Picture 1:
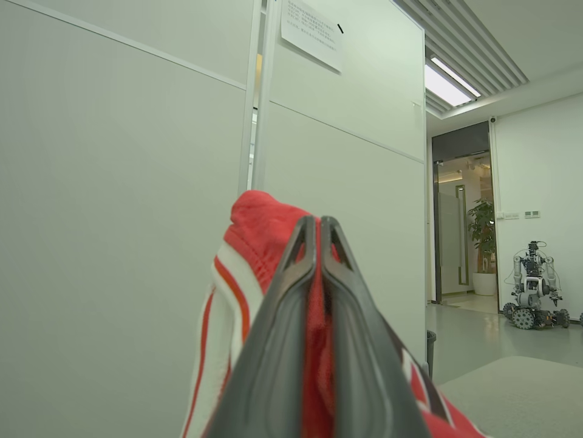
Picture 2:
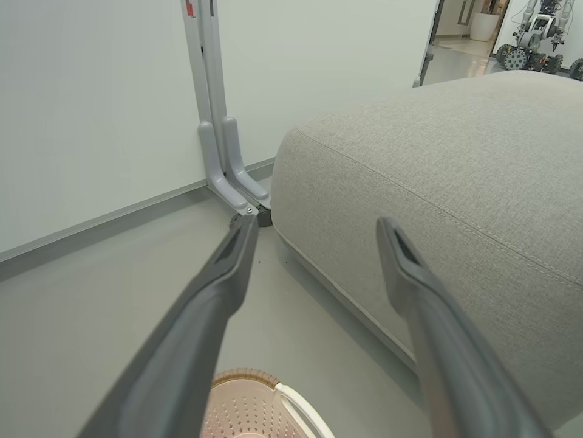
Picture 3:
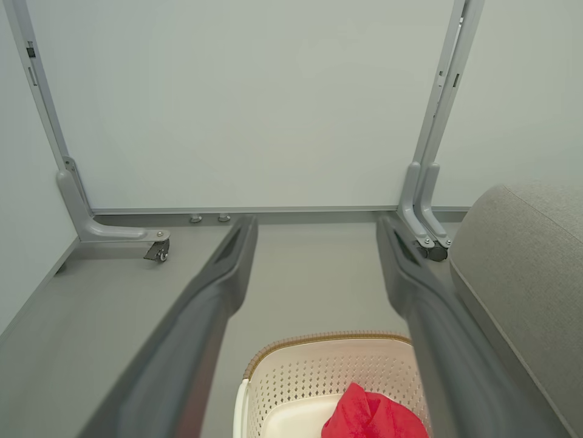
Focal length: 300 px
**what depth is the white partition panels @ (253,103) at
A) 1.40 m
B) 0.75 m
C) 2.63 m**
B

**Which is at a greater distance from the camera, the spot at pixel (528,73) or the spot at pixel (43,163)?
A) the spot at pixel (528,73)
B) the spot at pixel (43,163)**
A

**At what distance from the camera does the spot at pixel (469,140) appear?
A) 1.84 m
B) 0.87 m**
B

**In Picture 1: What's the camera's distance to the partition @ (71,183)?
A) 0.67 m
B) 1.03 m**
A

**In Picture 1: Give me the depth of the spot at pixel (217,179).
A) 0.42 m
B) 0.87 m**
B

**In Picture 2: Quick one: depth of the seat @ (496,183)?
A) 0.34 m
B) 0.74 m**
A

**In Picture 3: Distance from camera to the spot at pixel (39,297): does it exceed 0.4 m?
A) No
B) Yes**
B

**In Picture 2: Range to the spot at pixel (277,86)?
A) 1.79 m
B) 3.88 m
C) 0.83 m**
C

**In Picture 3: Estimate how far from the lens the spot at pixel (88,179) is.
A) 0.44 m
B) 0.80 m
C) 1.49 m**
B

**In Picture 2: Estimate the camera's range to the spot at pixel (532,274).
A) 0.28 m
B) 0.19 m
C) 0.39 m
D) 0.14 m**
A

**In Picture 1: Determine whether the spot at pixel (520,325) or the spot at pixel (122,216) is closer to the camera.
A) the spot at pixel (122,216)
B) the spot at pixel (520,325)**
A

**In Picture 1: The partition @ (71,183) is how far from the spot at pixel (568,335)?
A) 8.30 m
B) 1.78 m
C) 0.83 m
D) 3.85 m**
D

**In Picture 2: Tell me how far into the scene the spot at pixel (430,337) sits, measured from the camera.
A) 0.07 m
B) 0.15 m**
A

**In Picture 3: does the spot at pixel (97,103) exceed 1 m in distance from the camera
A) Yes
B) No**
B

